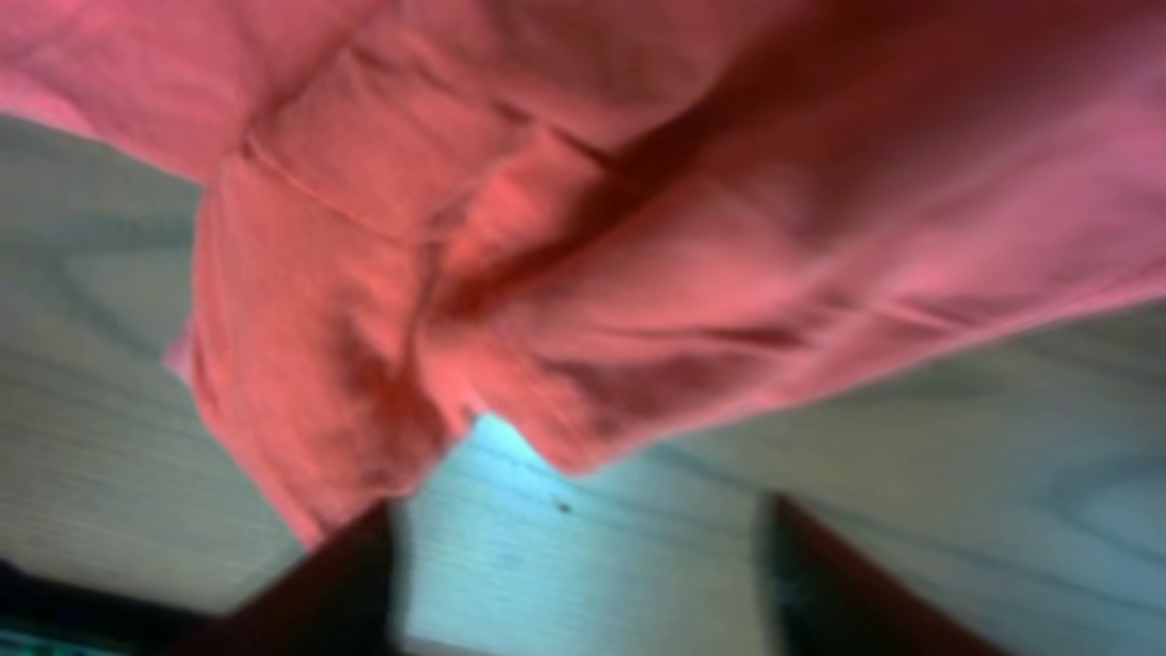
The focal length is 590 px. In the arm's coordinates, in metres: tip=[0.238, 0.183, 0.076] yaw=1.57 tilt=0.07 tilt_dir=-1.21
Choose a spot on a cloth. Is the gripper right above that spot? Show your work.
Cloth: pixel (609, 219)
Spot straight below the gripper: (596, 330)
Offset right in the picture ≈ 0.002 m
Offset up in the picture ≈ 0.029 m
Picture right, in the arm's axes = (cos(yaw), sin(yaw)) = (cos(1.57), sin(1.57)) = (0.001, 1.000)
Picture up, in the arm's axes = (-sin(yaw), cos(yaw)) = (-1.000, 0.001)
Move = offset right × picture right + offset up × picture up = 0.002 × (0.001, 1.000) + 0.029 × (-1.000, 0.001) = (-0.029, 0.002) m
New position = tip + move = (0.238, 0.183) + (-0.029, 0.002) = (0.209, 0.185) m
Distance to move = √((-0.029)² + 0.002²) = 0.029 m
Lined up (within 0.02 m)? 0.029 ≥ 0.02, so no
